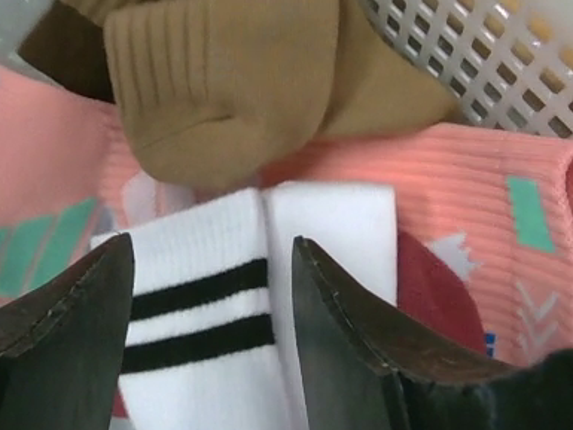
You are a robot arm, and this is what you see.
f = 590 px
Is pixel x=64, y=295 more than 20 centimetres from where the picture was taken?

no

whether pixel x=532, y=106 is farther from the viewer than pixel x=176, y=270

no

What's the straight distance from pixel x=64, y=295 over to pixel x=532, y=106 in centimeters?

Around 13.6 centimetres, point to point.

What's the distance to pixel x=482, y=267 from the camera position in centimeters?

19.6 centimetres or so.

